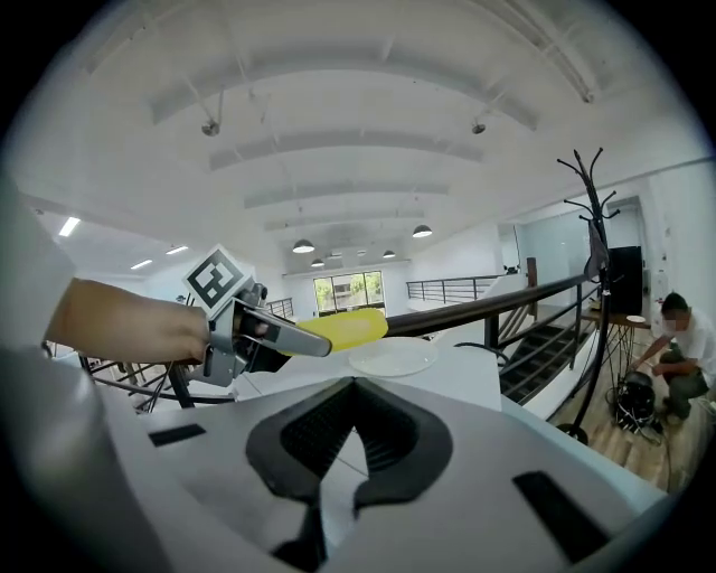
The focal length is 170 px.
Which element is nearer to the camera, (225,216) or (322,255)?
(225,216)

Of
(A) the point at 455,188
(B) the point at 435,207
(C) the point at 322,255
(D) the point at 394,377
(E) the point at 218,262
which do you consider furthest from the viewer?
(C) the point at 322,255

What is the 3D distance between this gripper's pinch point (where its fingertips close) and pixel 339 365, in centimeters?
19.6

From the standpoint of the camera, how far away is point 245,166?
7.664 feet

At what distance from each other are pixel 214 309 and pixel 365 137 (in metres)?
3.42

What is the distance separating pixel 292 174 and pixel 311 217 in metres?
1.81

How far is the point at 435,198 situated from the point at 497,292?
136.09 inches

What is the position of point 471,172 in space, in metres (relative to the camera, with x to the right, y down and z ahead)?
(2.818, -2.923, 3.214)

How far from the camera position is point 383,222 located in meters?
5.37

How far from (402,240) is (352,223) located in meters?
2.45

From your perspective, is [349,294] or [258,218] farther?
[349,294]

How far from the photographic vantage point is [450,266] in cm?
492.2

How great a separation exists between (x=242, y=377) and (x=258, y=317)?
18.0 centimetres

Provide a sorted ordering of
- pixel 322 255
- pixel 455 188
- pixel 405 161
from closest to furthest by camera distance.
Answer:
pixel 405 161 → pixel 455 188 → pixel 322 255

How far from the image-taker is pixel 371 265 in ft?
21.61

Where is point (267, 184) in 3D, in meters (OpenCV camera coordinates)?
(-1.892, -2.269, 2.996)

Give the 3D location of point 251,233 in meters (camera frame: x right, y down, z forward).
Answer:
(-3.082, -1.681, 4.316)

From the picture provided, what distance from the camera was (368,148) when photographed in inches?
100.45

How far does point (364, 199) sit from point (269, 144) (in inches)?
104.50

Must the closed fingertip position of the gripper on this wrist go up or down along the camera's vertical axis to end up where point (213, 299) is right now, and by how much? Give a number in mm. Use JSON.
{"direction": "up", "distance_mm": 44}

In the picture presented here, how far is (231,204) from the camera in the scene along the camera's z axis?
10.454 ft

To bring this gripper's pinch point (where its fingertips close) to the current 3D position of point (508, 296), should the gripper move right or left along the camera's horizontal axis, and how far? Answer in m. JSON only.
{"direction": "right", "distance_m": 0.715}

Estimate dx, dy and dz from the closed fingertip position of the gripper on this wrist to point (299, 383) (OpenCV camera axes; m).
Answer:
(-0.082, 0.089, 0.129)

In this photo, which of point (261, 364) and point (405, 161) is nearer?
point (261, 364)

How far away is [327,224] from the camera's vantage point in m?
4.76

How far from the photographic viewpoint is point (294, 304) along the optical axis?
260.39 inches

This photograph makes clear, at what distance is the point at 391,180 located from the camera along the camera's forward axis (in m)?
3.61
